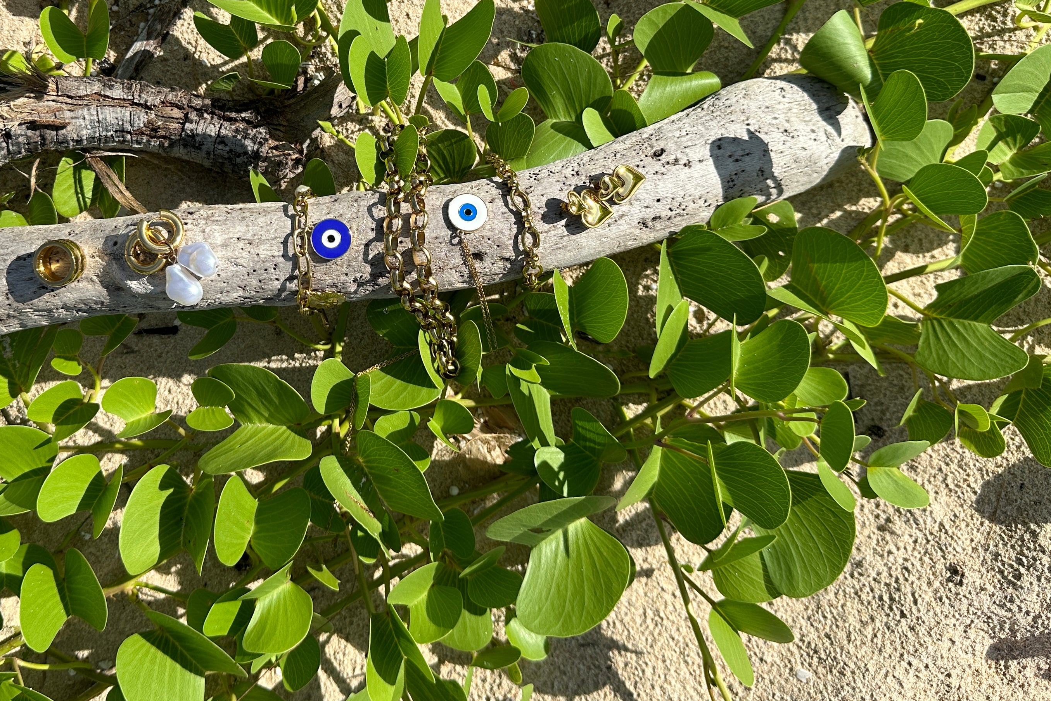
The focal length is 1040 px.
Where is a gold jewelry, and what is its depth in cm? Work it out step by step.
Pixel: (394, 261)
Edges: (386, 121), (448, 377)
Span in the image = √((448 − 386)² + (377 − 121)²) = 263 px
Actual span ≈ 10.5 cm
Distance from the camera = focal length × actual span / span in the image = 1040 × 10.5 / 263 = 41.5 cm
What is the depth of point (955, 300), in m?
0.402
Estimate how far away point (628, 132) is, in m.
0.432
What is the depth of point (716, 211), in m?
0.412
